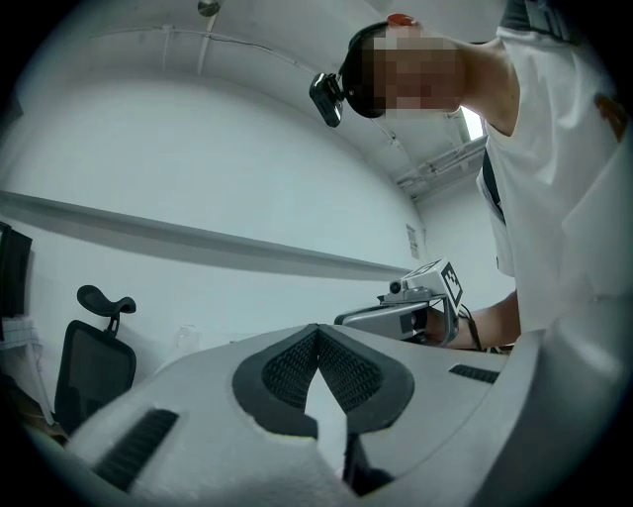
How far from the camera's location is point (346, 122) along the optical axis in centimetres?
143.2

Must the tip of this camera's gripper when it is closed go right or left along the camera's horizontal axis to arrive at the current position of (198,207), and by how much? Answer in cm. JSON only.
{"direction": "left", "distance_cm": 60.3}

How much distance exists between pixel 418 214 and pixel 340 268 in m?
2.40

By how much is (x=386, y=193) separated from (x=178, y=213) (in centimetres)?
221.2

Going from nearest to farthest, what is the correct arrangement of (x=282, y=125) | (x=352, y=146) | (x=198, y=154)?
(x=198, y=154) → (x=282, y=125) → (x=352, y=146)

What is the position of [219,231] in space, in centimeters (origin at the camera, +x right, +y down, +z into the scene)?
(-48.3, -11.7, 69.0)

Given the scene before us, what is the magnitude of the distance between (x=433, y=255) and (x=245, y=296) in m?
2.92

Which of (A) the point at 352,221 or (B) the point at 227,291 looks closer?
(B) the point at 227,291

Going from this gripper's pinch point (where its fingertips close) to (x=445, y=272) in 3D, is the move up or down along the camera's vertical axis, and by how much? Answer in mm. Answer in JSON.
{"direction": "up", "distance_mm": 29}

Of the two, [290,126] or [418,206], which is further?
[418,206]

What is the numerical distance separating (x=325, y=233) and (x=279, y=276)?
1.486ft

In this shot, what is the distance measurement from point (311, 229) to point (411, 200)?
2.62 metres

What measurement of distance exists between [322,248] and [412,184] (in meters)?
2.37

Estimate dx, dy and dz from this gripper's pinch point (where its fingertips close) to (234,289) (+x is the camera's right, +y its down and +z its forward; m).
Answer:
(-0.469, 0.155, 0.699)

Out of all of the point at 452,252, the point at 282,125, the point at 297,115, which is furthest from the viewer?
the point at 452,252

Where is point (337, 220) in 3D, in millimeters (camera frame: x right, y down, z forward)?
(194, -274, 1194)

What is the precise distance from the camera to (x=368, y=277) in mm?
1479

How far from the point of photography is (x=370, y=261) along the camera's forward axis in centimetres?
131.9

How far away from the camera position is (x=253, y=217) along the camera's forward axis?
810mm

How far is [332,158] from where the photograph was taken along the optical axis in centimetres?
137.2

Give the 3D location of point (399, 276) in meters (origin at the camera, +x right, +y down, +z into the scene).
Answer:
(1.149, 0.307, 1.859)

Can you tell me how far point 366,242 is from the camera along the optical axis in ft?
4.42

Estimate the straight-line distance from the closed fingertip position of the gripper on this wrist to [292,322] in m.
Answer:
0.95

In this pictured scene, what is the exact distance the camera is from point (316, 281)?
3.711 ft

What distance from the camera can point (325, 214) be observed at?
3.721 feet

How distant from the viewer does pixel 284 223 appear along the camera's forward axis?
91.3 centimetres

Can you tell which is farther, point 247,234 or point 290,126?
point 290,126
